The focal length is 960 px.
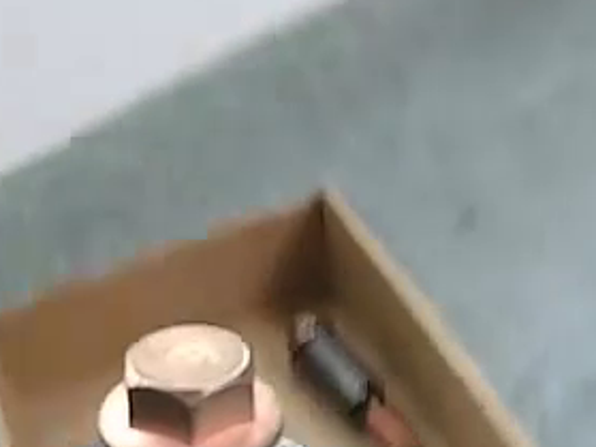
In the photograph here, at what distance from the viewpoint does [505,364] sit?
38.4 cm

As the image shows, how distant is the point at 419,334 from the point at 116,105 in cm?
28.5

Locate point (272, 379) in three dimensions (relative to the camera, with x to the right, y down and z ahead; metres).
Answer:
(-0.010, 0.063, 0.387)

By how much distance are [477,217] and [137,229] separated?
0.532 feet

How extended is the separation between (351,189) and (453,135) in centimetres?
6.5

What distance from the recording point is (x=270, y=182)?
491mm

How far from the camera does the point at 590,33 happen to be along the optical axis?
1.867 ft

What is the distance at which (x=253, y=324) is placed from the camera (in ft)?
1.349

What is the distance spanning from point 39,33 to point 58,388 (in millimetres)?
205

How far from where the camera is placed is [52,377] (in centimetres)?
38.3

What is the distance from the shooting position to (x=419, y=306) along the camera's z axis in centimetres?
33.1

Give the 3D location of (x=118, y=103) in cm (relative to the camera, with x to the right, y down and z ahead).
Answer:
(-10.3, -6.9, 55.4)

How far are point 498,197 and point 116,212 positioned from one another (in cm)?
18.6

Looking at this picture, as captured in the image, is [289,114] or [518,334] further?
[289,114]

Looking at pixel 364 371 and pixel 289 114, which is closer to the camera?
pixel 364 371

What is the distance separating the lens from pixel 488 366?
1.261 ft

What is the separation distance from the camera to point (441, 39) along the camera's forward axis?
581mm

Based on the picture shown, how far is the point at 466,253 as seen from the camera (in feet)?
1.433

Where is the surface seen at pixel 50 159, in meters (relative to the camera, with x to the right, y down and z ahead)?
(-0.137, -0.036, 0.529)

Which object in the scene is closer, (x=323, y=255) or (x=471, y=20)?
(x=323, y=255)

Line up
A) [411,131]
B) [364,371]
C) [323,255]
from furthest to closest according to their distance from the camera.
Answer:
[411,131]
[323,255]
[364,371]

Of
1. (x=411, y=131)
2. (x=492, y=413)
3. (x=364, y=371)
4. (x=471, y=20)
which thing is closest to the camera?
(x=492, y=413)
